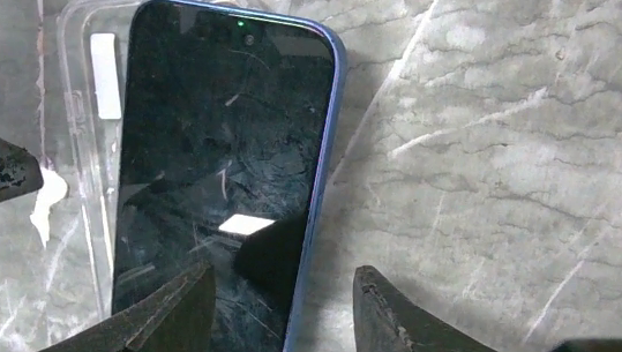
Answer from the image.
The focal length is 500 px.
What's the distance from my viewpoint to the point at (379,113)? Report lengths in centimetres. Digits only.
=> 15.6
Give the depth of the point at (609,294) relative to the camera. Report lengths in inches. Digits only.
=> 5.6
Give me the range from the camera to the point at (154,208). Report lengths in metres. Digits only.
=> 0.164
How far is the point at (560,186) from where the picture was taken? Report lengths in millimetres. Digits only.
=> 143
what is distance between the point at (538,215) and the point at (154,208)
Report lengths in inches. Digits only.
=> 4.7
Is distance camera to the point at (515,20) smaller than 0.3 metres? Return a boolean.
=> True
